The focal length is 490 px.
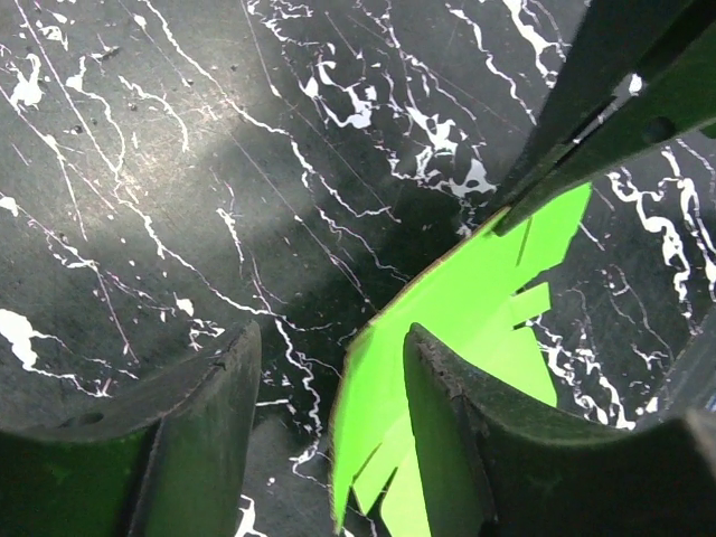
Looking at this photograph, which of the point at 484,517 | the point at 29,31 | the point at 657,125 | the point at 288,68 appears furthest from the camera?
the point at 288,68

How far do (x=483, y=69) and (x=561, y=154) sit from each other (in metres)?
0.15

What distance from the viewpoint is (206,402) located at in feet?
0.28

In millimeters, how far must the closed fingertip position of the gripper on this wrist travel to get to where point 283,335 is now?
102

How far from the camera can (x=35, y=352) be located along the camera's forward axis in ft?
0.64

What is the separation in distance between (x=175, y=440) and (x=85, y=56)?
194 millimetres

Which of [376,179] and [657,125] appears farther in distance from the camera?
[376,179]

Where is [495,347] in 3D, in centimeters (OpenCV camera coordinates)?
(8.3, 4.8, 29.8)

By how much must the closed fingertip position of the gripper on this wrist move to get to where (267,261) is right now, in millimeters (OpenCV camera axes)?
(-36, -23, 90)

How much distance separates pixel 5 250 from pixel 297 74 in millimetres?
153

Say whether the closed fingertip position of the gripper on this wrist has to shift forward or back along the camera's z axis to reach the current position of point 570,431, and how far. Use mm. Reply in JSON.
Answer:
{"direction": "back", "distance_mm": 84}

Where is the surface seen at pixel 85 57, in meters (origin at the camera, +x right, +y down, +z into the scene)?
(-0.115, -0.089, 0.198)

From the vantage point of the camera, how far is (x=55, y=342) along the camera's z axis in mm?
199

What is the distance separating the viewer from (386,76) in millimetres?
263

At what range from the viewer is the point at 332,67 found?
249 mm

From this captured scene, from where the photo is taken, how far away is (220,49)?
8.79 inches

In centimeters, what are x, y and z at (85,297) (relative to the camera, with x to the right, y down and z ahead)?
(-11.8, 1.2, 20.3)

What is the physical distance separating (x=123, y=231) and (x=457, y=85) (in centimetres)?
19.9

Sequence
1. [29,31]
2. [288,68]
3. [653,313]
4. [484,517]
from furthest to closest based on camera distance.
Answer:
[653,313], [288,68], [29,31], [484,517]

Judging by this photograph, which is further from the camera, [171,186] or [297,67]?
[297,67]

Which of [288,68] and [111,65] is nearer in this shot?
[111,65]

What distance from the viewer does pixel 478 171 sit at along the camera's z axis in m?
0.29

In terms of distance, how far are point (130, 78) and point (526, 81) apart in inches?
9.11

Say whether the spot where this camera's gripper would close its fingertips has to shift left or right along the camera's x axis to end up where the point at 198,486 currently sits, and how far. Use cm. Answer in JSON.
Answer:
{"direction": "left", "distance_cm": 1.8}

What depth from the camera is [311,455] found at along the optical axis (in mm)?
256

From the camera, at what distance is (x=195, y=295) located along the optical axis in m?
0.22

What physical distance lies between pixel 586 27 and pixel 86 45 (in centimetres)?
19.0
